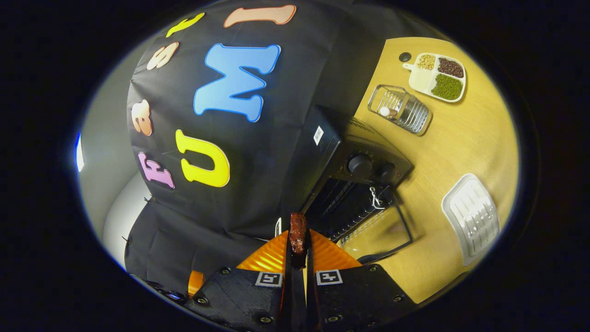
please estimate depth for point (296, 232)
Give it in mm. Roughly is fine. -> 107
How far is it from point (228, 156) over to point (243, 273), in mm? Roughly is fine. -> 583
Which has the larger distance to the camera, point (243, 273) or point (205, 89)? -> point (205, 89)
Measure how far point (323, 163) and point (296, 232) are from each other. Give it in mm. Roughly is fine. -> 137
Which would the camera see as farther away: point (376, 107) or point (228, 156)? -> point (228, 156)
